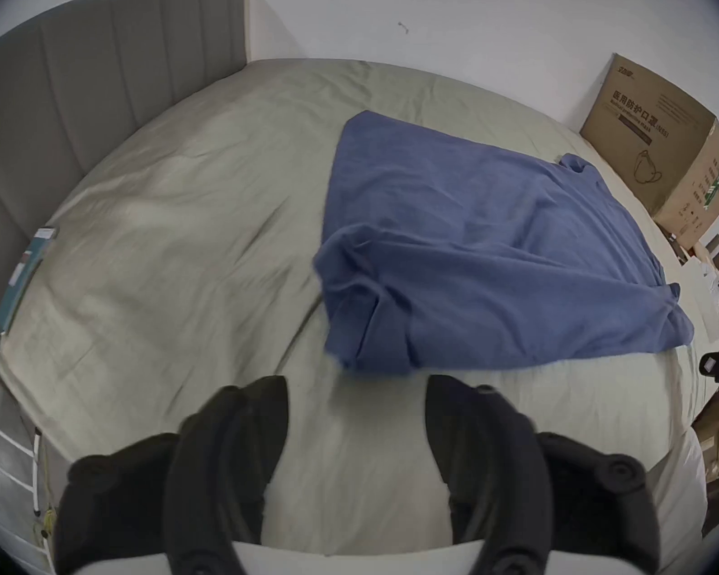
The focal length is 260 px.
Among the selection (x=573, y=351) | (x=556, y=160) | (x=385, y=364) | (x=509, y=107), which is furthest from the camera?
(x=509, y=107)

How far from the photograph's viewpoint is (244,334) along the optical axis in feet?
0.513

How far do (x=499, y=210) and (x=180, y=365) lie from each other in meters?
0.334

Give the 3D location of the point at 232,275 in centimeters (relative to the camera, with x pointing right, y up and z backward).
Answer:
(-9.6, 0.9, -18.0)

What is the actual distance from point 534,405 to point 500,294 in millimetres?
95

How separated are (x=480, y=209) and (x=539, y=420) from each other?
21.7 centimetres

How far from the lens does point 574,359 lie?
18.0 cm

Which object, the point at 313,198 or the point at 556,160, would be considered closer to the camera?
the point at 313,198

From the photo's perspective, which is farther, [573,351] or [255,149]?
[255,149]

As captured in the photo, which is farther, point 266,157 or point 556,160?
point 556,160

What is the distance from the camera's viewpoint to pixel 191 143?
28.8cm

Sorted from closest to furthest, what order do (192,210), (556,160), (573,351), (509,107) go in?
(573,351)
(192,210)
(556,160)
(509,107)

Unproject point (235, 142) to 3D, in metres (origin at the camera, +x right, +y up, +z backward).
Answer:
(-0.172, 0.198, -0.291)

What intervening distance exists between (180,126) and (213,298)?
39.9cm

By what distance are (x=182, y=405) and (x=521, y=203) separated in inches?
15.44

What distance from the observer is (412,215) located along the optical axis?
23.5cm

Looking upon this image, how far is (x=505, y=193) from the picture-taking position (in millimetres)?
283

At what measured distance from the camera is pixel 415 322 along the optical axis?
0.169 metres

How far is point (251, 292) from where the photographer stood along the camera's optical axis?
17.5cm

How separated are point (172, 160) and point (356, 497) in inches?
16.26

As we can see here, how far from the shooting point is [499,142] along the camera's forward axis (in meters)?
0.396

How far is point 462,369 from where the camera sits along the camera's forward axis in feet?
0.534

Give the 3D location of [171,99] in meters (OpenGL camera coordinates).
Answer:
(-0.459, 0.449, -0.397)
